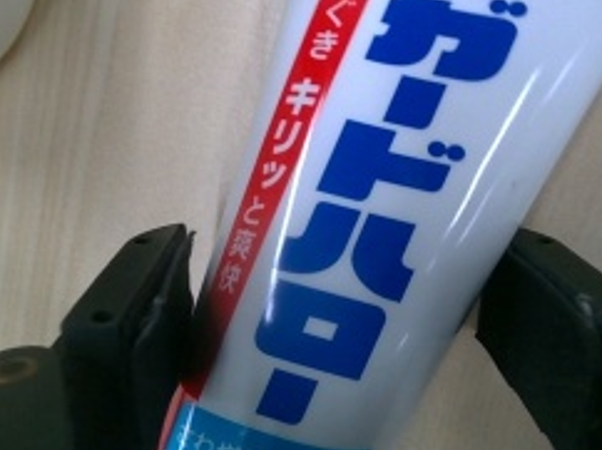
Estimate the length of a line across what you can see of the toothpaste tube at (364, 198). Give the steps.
Real span ~ 3.9 cm
Endpoints: (256, 133), (489, 273)
Span in pixels = sqrt((489 - 256)**2 + (273 - 133)**2) = 272 px
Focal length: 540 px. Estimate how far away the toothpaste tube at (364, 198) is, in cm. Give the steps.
Depth = focal length * real span / span in pixels = 540 * 3.9 / 272 = 7.7 cm
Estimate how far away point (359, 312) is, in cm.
8.4
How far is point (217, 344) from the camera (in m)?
0.076
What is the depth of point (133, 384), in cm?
6.7
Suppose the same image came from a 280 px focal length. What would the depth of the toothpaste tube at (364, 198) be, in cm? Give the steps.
Depth = focal length * real span / span in pixels = 280 * 3.9 / 272 = 4.0 cm
